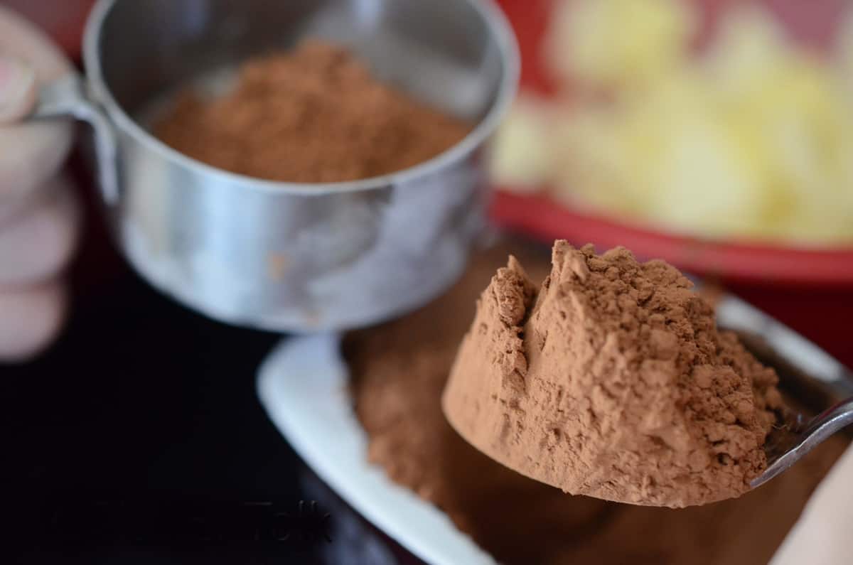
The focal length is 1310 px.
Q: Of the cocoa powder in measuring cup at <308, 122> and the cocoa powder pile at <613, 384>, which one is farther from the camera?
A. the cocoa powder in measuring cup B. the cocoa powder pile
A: A. the cocoa powder in measuring cup
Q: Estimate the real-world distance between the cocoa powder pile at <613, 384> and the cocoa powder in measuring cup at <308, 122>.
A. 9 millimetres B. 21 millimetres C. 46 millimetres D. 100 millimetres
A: D. 100 millimetres
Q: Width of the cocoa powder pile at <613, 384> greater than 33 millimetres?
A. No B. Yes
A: B. Yes
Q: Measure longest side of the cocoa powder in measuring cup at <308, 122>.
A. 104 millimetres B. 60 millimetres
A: B. 60 millimetres
